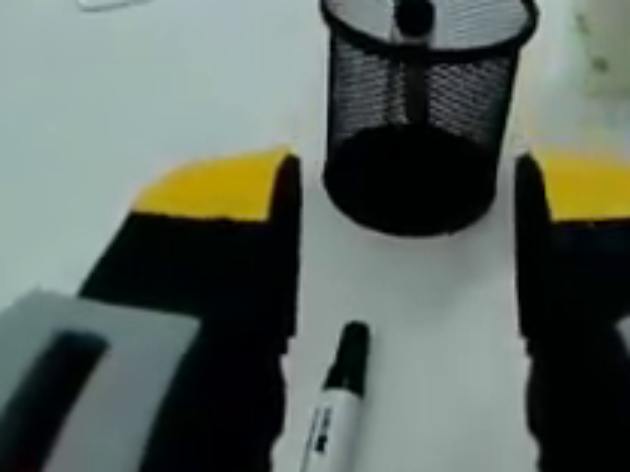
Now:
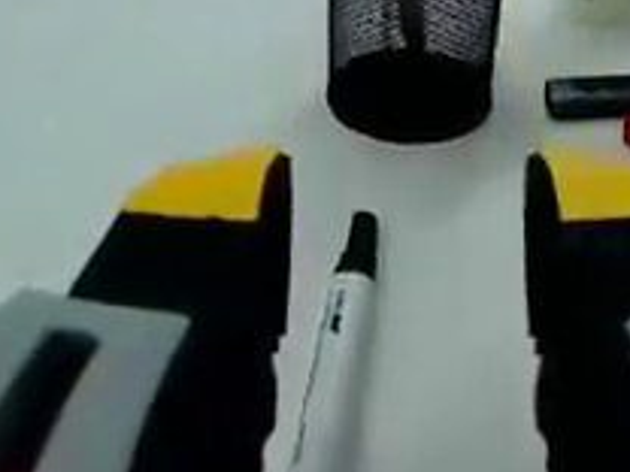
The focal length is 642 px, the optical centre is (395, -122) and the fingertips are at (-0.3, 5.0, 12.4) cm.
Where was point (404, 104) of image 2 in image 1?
[403, 191]
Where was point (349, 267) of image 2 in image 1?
[337, 384]
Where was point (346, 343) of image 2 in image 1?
[332, 459]
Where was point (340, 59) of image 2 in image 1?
[340, 137]
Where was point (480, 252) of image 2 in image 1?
[469, 358]
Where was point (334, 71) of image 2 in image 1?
[333, 149]
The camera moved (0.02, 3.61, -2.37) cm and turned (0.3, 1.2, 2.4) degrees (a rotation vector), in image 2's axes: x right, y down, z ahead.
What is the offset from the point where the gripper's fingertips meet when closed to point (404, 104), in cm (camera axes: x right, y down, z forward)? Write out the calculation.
In image 1: (403, 191)
Lens distortion: too large to triangulate
Estimated depth ≈ 26.6 cm
Right of the camera ≈ 0.4 cm
Down from the camera ≈ 9.8 cm
From the fingertips = (right, down, depth) − fingertips = (0.4, 9.8, 26.6) − (-0.3, 5.0, 12.4) = (0.7, 4.8, 14.2) cm
Would the fingertips close on that exact spot? no
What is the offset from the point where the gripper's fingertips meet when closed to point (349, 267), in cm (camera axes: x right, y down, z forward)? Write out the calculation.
In image 1: (337, 384)
Lens distortion: too large to triangulate
Estimated depth ≈ 18.2 cm
Right of the camera ≈ -1.5 cm
Down from the camera ≈ 12.7 cm
From the fingertips = (right, down, depth) − fingertips = (-1.5, 12.7, 18.2) − (-0.3, 5.0, 12.4) = (-1.2, 7.7, 5.8) cm
Would the fingertips close on that exact spot? no
